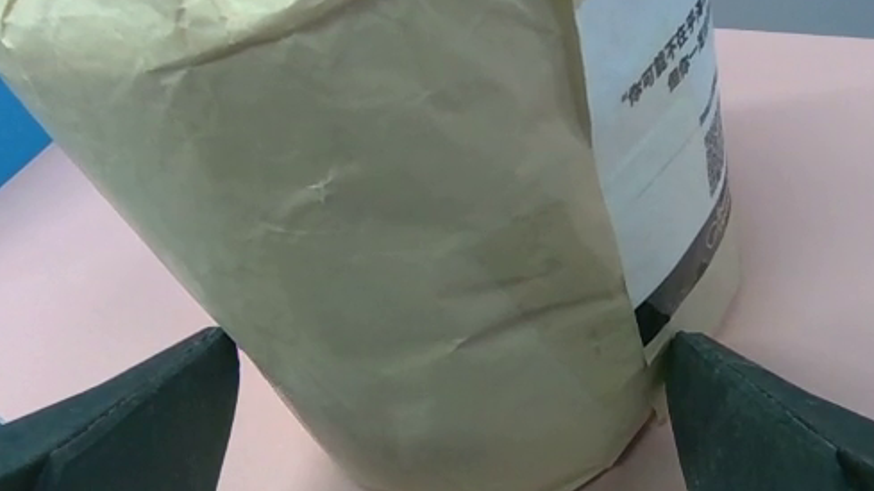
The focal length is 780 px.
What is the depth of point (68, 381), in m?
0.213
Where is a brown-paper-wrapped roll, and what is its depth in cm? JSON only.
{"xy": [347, 33], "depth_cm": 8.0}
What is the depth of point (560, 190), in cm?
10.5
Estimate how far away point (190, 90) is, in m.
0.083
